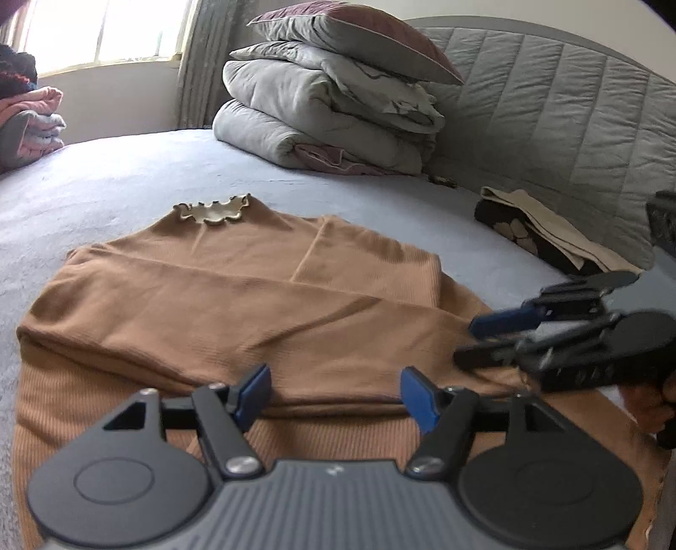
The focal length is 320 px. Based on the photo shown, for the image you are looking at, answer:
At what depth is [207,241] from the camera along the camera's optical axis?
0.932ft

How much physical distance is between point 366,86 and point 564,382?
665 millimetres

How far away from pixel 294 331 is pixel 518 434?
0.471ft

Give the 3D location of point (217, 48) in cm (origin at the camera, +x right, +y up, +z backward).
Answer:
(-81.9, 172.4, -156.6)

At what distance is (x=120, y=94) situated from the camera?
1446 mm

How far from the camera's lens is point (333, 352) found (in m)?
0.179

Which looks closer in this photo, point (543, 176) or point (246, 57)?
point (543, 176)

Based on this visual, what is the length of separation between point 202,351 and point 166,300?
0.060 meters

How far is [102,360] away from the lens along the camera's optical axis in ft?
0.437

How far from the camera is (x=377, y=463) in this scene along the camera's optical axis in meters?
0.060

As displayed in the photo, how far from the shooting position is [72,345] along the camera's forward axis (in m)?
0.130

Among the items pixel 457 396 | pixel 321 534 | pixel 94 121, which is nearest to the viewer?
pixel 321 534

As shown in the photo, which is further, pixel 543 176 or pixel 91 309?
pixel 543 176

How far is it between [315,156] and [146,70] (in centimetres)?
196.0

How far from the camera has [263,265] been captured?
0.872 feet

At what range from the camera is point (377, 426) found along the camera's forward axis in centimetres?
14.3

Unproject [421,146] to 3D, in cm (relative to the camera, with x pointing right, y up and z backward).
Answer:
(25.8, 44.9, -84.5)

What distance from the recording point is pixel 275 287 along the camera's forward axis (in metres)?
0.224

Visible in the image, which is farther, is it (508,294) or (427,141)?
(427,141)

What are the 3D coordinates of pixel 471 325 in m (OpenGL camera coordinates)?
(0.102, -0.021, -0.221)

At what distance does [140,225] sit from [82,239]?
0.074 meters

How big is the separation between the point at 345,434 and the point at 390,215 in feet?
1.272

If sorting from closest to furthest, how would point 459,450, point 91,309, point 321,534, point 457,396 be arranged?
point 321,534
point 459,450
point 457,396
point 91,309
